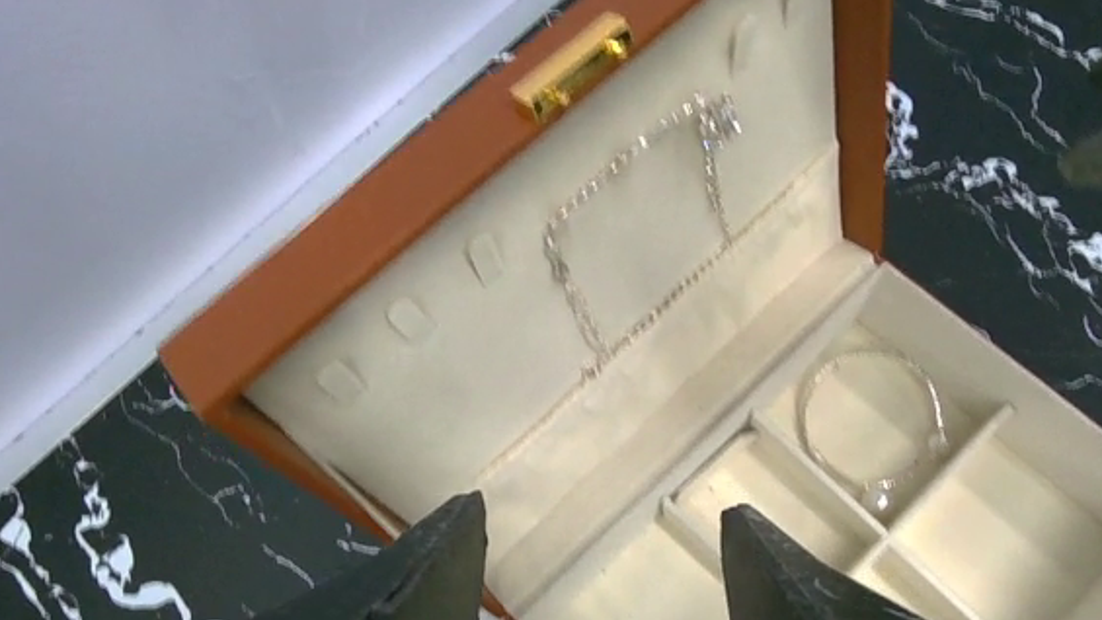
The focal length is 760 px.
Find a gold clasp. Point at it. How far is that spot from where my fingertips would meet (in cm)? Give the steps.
Where the fingertips would meet: pixel (605, 523), depth: about 14.9 cm
Gold clasp: pixel (597, 51), depth: about 17.7 cm
Forward = object depth - fingertip depth = 17.7 - 14.9 = 2.8 cm
Right of the fingertips: about -0.2 cm
Down from the fingertips: about -10.7 cm
Straight-line distance = sqrt(forward^2 + right^2 + down^2) = sqrt(2.8^2 + (-0.2)^2 + (-10.7)^2) = 11.1 cm
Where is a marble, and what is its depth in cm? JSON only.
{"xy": [151, 535], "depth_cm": 38.8}
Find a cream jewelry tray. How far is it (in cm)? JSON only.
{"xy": [449, 383], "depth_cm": 23.3}
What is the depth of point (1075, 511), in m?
0.352
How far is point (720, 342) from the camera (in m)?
0.326
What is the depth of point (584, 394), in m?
0.281
